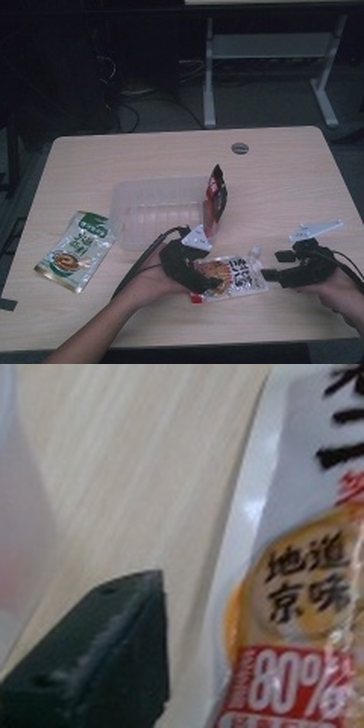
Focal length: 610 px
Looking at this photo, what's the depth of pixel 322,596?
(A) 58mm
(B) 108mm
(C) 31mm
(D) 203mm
(B) 108mm
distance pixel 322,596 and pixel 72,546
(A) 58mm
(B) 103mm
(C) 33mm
(A) 58mm
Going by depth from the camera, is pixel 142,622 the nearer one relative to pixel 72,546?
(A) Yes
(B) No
(A) Yes
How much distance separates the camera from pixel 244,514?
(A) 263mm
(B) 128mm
(B) 128mm
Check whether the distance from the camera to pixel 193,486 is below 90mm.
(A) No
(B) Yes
(A) No
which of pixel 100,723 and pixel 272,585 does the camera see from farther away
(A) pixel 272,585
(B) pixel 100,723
(A) pixel 272,585
